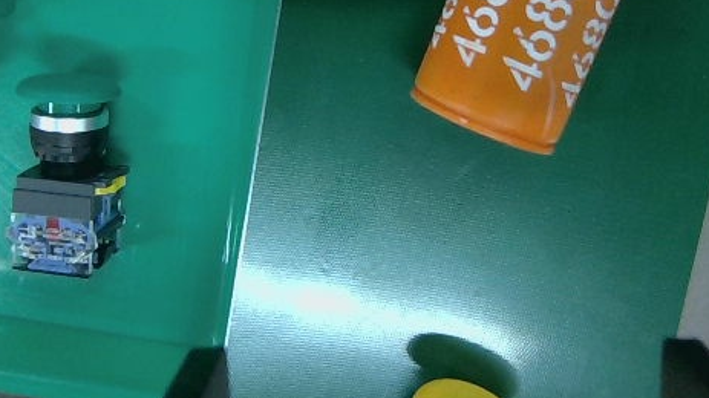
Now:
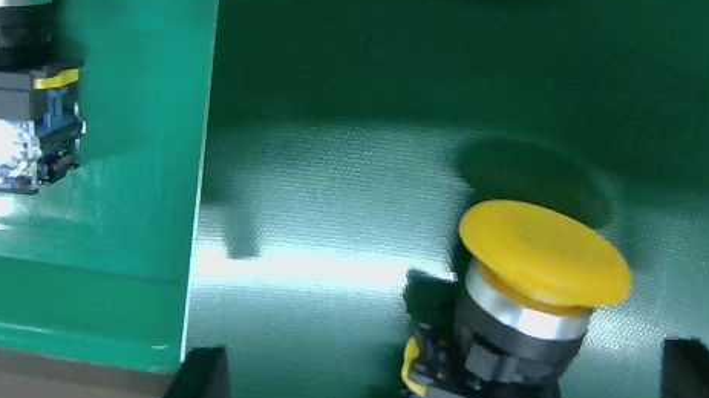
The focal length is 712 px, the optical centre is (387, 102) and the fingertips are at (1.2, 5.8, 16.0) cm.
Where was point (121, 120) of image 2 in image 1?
[155, 214]
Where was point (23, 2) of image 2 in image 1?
[88, 128]
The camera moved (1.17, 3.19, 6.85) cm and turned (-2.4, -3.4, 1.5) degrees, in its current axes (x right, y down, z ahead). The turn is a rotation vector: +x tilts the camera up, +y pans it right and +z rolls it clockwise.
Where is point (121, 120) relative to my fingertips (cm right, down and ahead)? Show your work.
In image 1: (155, 214)
Lens distortion: small
Without the rotation = (155, 214) rotated by (2.4, 3.4, -1.5) degrees = (205, 187)
Disparity in x = 205 - 121 = 84 px
Pixels from centre = 205 - 387 = -182 px
Depth = (focal length · move right - pixels from centre · move ahead) / disparity = (712 · 1.17 - (-182) · 6.85) / 84 = (833.04 - (-1246.7)) / 84 = 2079.74 / 84 = 24.8 cm
Right of the camera = (x - centre x) · depth / focal length = (121 - 387) · 24.8 / 712 = -9.3 cm
Down from the camera = (y - centre y) · depth / focal length = (120 - 102) · 24.8 / 712 = 0.6 cm
Offset = (right, down, depth) - fingertips = (-9.3, 0.6, 24.8) - (1.2, 5.8, 16.0) = (-10.5, -5.2, 8.8) cm
Between the fingers? no
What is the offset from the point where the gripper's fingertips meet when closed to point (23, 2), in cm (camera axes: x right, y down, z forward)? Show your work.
In image 1: (88, 128)
Lens distortion: small
Without the rotation = (88, 128) rotated by (2.4, 3.4, -1.5) degrees = (137, 105)
Disparity in x = 137 - 23 = 114 px
Pixels from centre = 137 - 387 = -250 px
Depth = (focal length · move right - pixels from centre · move ahead) / disparity = (712 · 1.17 - (-250) · 6.85) / 114 = (833.04 - (-1712.5)) / 114 = 2545.54 / 114 = 22.3 cm
Right of the camera = (x - centre x) · depth / focal length = (23 - 387) · 22.3 / 712 = -11.4 cm
Down from the camera = (y - centre y) · depth / focal length = (2 - 102) · 22.3 / 712 = -3.1 cm
Offset = (right, down, depth) - fingertips = (-11.4, -3.1, 22.3) - (1.2, 5.8, 16.0) = (-12.6, -8.9, 6.3) cm
Between the fingers? no
